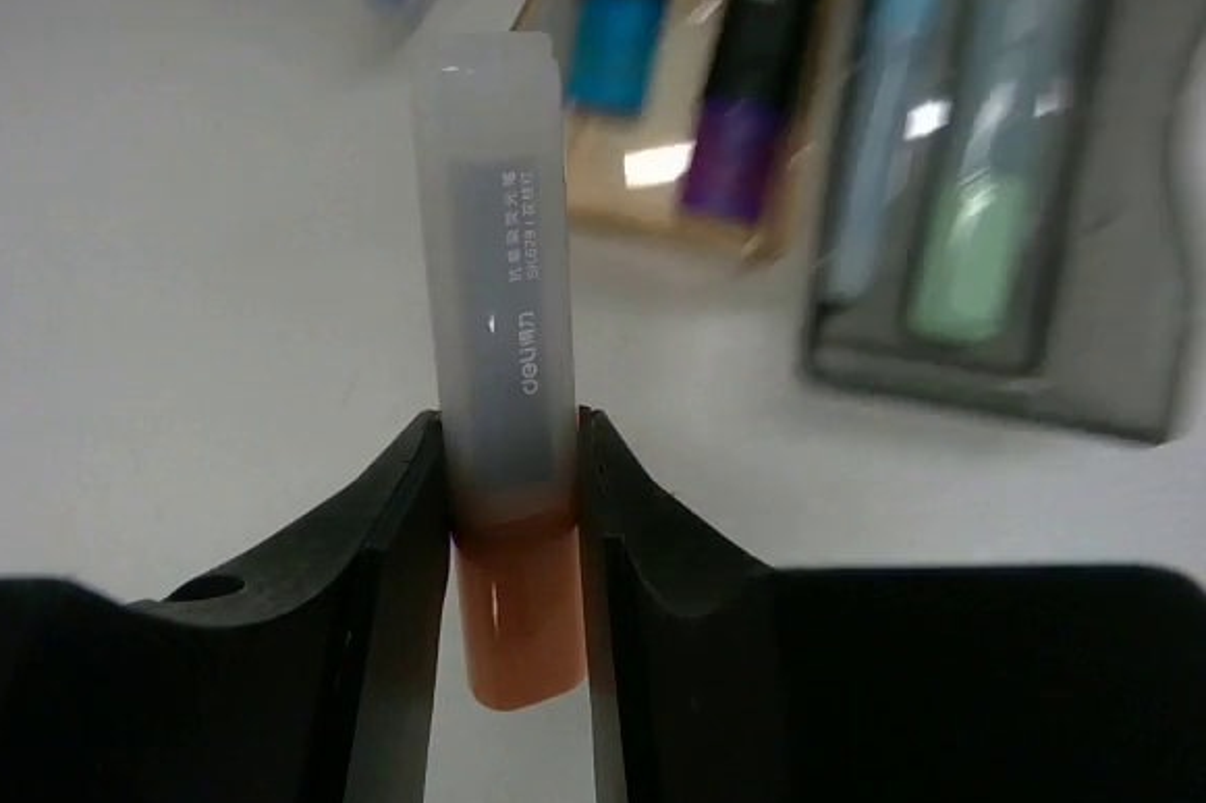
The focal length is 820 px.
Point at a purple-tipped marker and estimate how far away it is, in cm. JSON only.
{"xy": [754, 54], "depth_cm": 23.3}
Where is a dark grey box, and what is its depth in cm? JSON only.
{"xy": [978, 389], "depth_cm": 24.0}
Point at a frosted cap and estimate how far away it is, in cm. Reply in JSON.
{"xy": [501, 256], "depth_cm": 12.1}
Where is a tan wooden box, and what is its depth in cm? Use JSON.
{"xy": [650, 212], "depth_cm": 25.9}
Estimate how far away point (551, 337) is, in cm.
12.7
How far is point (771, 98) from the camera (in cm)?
23.3
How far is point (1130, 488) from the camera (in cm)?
23.3
